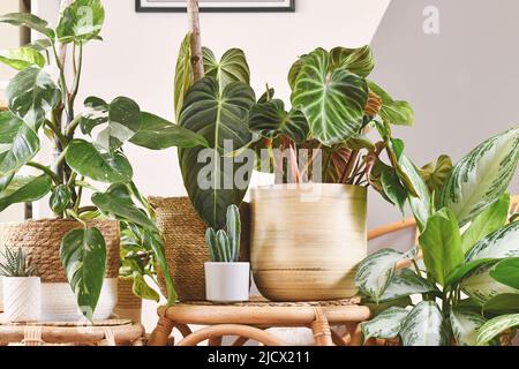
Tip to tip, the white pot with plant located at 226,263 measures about 0.15 m.
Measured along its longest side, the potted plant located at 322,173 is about 0.39 m.
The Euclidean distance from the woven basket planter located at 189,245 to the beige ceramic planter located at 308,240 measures 0.19 m.
